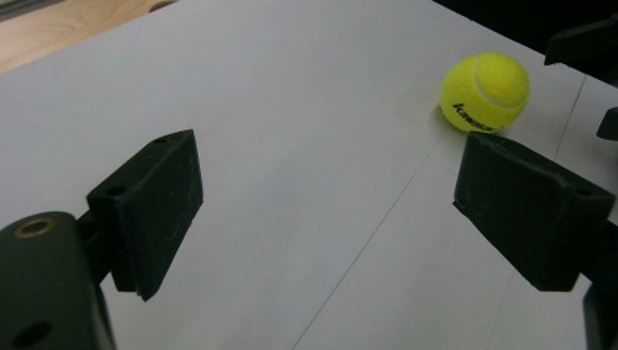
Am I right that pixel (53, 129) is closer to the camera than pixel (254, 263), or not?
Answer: no
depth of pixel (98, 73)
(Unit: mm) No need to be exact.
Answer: approx. 261 mm
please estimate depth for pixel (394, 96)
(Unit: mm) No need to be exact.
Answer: approx. 302 mm
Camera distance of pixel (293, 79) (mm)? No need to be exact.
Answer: approx. 293 mm
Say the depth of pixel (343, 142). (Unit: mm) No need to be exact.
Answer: approx. 261 mm
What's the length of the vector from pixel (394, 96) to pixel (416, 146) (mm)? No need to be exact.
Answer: approx. 60 mm
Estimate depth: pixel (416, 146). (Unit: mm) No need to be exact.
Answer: approx. 270 mm
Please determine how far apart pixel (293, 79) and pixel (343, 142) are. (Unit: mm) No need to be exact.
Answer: approx. 82 mm
